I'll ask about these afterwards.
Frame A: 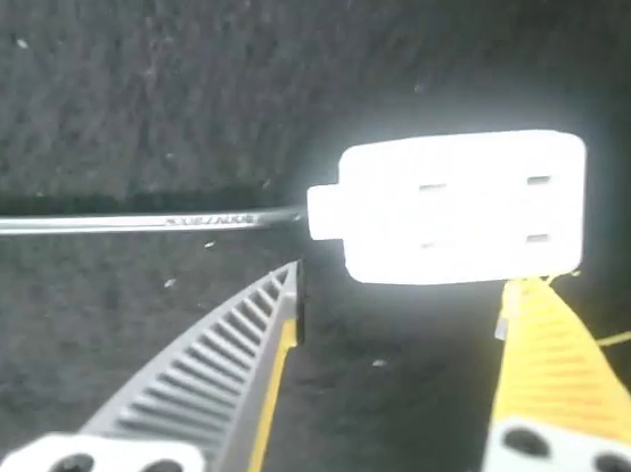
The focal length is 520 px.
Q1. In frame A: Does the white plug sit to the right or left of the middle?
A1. Right.

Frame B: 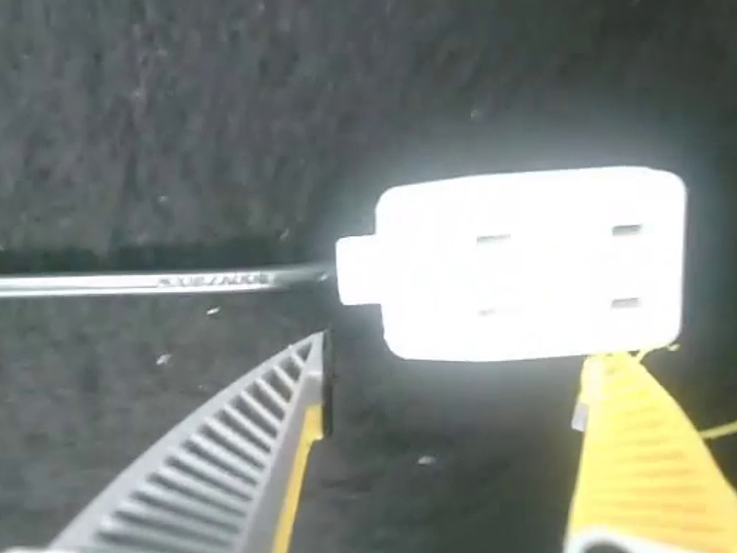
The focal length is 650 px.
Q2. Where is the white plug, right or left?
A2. Right.

